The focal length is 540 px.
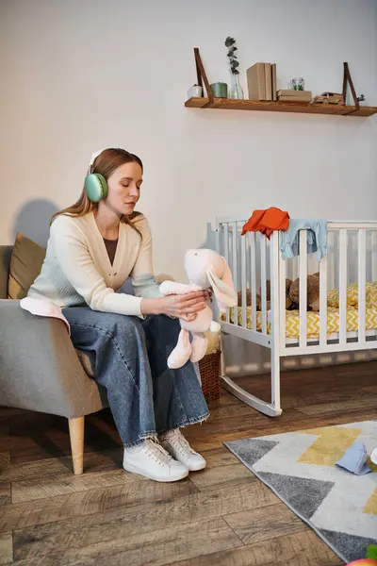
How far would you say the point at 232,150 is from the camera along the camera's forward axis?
2982 millimetres

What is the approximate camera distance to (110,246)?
1.89 m

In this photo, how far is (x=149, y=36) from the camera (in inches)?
110

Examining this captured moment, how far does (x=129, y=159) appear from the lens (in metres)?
1.81

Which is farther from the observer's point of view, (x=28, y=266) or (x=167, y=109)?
(x=167, y=109)

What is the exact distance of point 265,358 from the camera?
3.08 meters

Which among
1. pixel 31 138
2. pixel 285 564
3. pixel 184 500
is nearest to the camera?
pixel 285 564

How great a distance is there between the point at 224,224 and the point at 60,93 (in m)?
1.03

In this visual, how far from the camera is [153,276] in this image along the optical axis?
79.0 inches

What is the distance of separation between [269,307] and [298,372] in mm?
678

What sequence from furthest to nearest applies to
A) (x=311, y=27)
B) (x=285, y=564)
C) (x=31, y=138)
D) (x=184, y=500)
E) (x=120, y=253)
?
1. (x=311, y=27)
2. (x=31, y=138)
3. (x=120, y=253)
4. (x=184, y=500)
5. (x=285, y=564)

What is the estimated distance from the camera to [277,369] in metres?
2.27

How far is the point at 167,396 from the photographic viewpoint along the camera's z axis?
180cm

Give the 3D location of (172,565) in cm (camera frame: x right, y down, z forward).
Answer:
(-3, 63, 120)

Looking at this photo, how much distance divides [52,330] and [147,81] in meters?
1.68

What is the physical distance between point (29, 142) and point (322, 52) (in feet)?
5.75

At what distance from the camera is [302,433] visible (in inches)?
78.7

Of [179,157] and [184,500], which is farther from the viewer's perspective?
[179,157]

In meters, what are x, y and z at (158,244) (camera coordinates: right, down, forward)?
(-0.16, -0.20, 2.88)

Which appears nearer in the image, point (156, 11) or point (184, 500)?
point (184, 500)

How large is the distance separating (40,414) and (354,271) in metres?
1.97

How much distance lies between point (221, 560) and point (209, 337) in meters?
1.33

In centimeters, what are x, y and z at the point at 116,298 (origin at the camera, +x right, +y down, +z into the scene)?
(-23, 5, 170)
